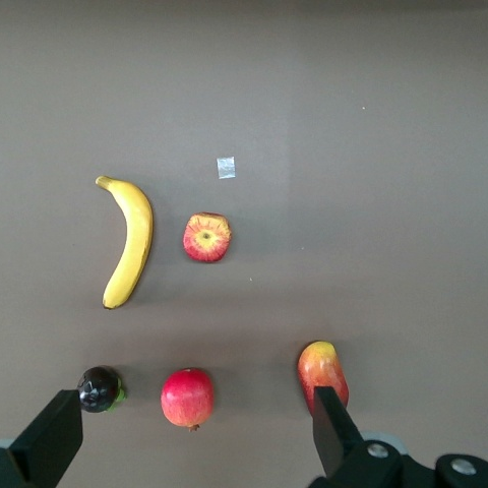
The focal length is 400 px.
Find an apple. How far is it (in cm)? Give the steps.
Location: (206, 237)
Edge pixels: (207, 212), (207, 261)
Span in pixels = 261 - 212 = 49 px
Real span ~ 6.6 cm
Distance = focal length * real span / span in pixels = 400 * 6.6 / 49 = 53.9 cm
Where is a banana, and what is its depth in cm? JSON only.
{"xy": [129, 242], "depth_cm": 55.2}
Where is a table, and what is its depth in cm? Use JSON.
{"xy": [247, 407], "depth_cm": 61.0}
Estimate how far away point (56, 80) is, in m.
0.563
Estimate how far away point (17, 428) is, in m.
0.612
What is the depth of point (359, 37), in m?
0.558
